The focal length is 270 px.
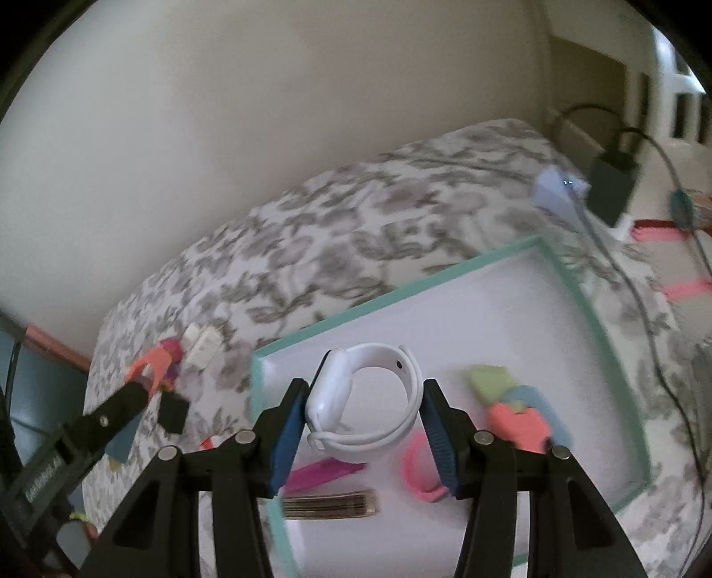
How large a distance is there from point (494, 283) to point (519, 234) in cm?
6.8

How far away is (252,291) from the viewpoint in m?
0.332

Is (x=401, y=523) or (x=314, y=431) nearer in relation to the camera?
(x=314, y=431)

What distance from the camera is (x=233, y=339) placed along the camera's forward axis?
1.027 ft

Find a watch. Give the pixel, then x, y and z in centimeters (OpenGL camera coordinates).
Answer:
[369, 400], at (0.7, -7.2, -21.9)

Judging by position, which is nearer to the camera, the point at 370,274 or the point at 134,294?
the point at 370,274

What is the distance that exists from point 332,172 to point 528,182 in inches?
11.53

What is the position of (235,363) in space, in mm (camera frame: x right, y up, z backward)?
(-149, -60, -297)

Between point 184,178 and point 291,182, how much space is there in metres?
0.217

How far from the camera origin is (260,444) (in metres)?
0.075

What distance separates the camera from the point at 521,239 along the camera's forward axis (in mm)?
198

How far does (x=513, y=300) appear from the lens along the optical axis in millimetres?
208

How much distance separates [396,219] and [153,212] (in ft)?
1.703

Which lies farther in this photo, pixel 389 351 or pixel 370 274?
pixel 370 274

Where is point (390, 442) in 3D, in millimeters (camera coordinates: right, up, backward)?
(11, -50, -97)

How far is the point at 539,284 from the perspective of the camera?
0.666ft

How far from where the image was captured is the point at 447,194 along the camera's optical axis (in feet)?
0.949

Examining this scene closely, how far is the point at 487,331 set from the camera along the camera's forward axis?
0.207 meters
